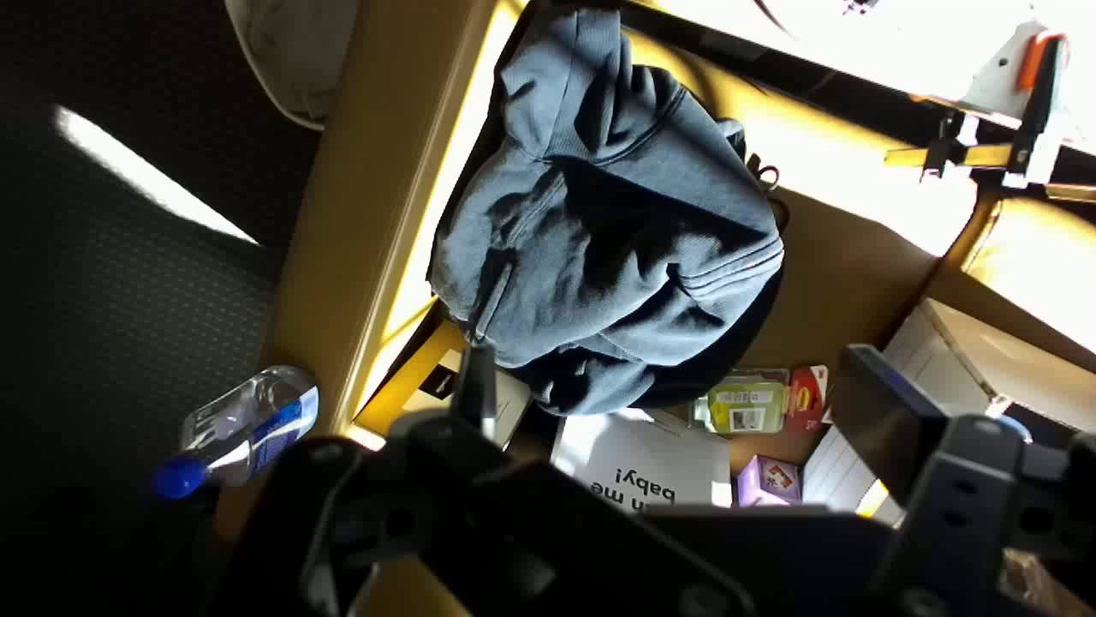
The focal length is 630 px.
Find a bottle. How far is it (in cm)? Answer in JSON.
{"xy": [249, 425], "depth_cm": 56.7}
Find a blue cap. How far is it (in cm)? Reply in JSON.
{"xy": [181, 474], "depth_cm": 48.6}
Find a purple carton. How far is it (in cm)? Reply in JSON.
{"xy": [771, 487], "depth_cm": 86.1}
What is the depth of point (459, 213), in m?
0.669
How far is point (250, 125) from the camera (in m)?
1.275
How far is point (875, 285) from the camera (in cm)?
78.3
